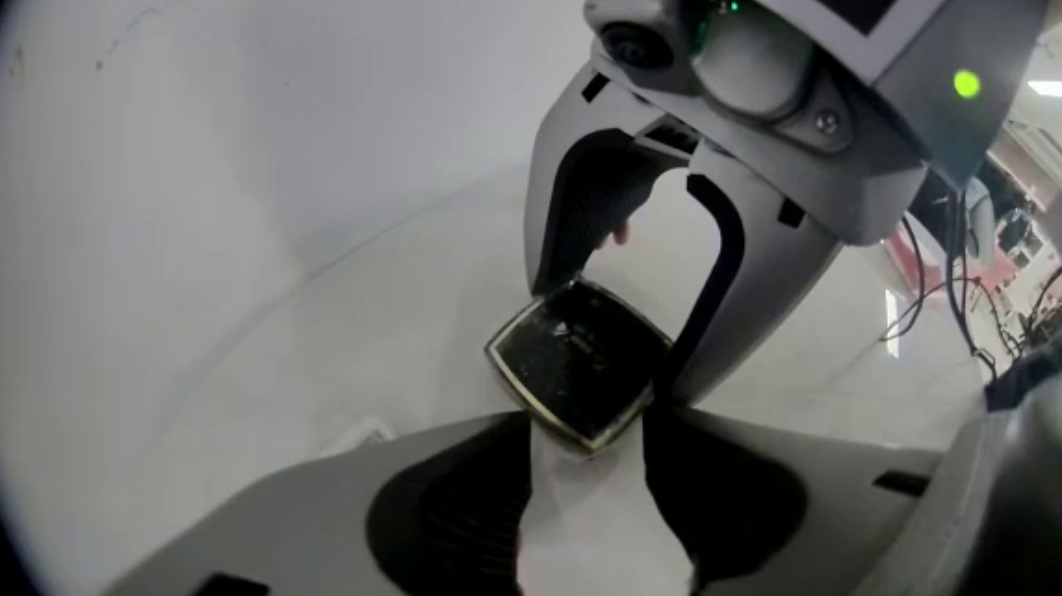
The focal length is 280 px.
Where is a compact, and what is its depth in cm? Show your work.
Location: (578, 370)
Edges: (529, 307), (637, 414)
Apparent size = sqrt((637 - 529)**2 + (414 - 307)**2) = 152 px
Physical size ~ 6.3 cm
Distance = focal length * physical size / apparent size = 280 * 6.3 / 152 = 11.6 cm
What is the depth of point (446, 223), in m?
0.184
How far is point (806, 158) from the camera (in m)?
0.064
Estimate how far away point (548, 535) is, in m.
0.079
